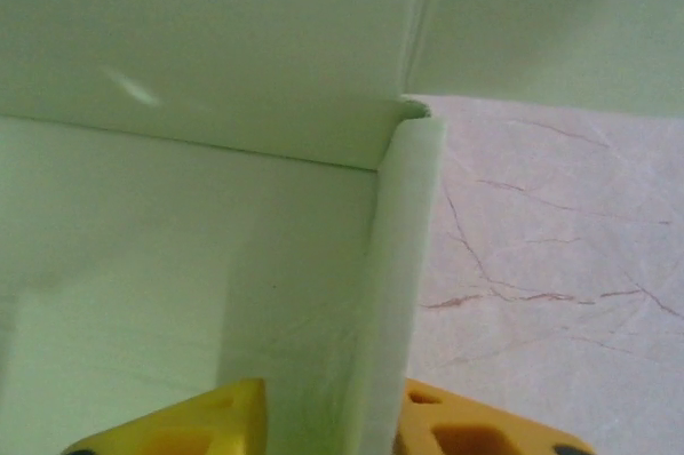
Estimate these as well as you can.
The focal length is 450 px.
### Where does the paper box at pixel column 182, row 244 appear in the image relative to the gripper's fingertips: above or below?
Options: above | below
above

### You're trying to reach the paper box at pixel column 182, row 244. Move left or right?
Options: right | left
left

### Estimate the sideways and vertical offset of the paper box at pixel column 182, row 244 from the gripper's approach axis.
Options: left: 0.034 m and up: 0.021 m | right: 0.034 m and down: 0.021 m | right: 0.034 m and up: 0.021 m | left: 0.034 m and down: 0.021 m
left: 0.034 m and up: 0.021 m

